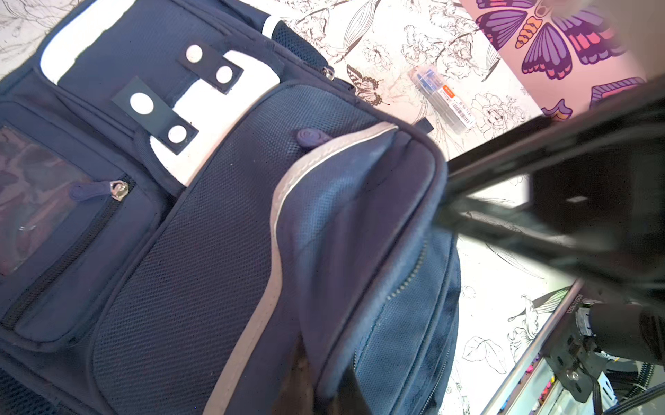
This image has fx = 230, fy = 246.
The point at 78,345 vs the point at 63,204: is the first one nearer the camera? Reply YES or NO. YES
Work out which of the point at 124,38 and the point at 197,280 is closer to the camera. the point at 197,280
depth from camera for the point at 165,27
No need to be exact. approximately 22 cm
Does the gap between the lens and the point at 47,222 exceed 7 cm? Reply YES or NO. YES
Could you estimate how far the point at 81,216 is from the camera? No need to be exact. approximately 17 cm
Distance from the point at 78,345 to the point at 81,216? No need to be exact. approximately 8 cm
